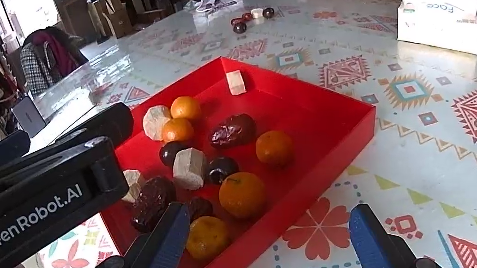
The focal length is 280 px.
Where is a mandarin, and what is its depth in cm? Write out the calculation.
Pixel: (242, 194)
Opposite edges: (226, 212), (260, 179)
Size in pixels = √((260 - 226)² + (212 - 179)²) = 47 px
Physical size ≈ 3.5 cm
Depth = focal length · physical size / size in pixels = 280 · 3.5 / 47 = 20.9 cm
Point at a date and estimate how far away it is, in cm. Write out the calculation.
Pixel: (232, 130)
Opposite edges: (210, 136), (256, 126)
Size in pixels = √((256 - 210)² + (136 - 126)²) = 47 px
Physical size ≈ 4.5 cm
Depth = focal length · physical size / size in pixels = 280 · 4.5 / 47 = 26.8 cm
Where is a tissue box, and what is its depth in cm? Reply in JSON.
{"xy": [438, 17], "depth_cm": 34.5}
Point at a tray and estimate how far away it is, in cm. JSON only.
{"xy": [318, 119], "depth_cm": 29.0}
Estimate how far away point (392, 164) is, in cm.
23.1
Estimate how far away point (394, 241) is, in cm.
8.5
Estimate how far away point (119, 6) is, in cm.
366.2
